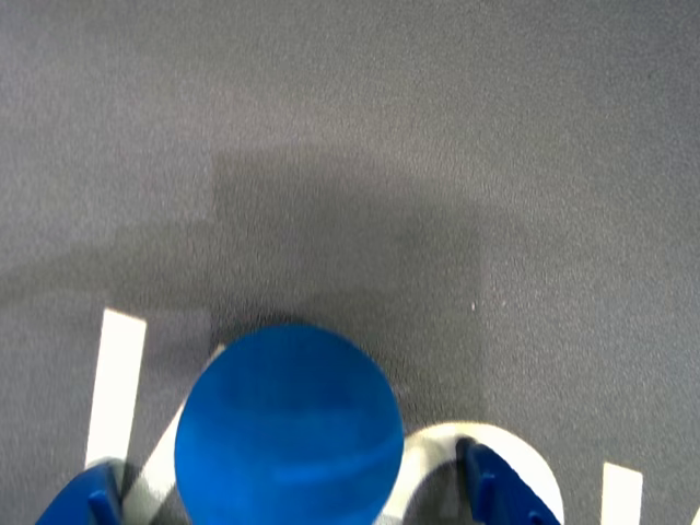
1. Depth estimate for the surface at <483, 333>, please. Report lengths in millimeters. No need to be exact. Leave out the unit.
112
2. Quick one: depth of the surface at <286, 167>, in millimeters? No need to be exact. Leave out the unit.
113
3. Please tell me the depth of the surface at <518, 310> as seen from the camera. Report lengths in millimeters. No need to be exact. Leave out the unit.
114
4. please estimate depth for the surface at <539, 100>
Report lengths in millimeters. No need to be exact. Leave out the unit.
122
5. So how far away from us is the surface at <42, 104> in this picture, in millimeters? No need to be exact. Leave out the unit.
110
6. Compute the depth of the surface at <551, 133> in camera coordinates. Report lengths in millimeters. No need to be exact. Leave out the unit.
121
